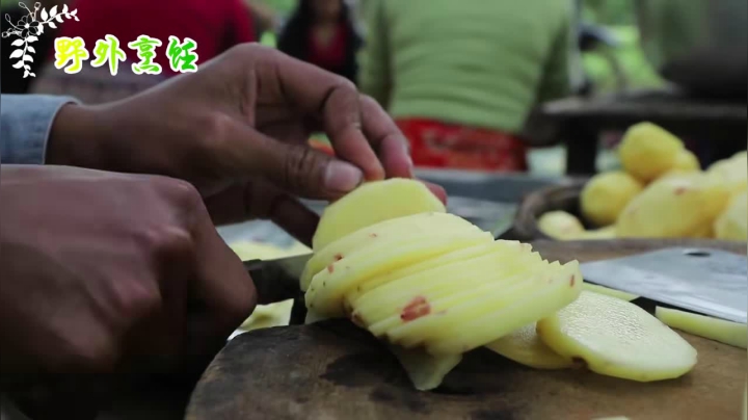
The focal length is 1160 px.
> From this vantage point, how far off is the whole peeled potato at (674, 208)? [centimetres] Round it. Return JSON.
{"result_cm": 84}
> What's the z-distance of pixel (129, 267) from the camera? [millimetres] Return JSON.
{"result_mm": 554}
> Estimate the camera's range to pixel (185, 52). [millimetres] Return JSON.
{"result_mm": 642}
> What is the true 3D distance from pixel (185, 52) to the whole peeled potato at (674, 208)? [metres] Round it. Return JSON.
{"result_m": 0.39}
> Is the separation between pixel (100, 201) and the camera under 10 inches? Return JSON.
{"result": false}
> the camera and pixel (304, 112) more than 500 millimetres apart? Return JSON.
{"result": true}
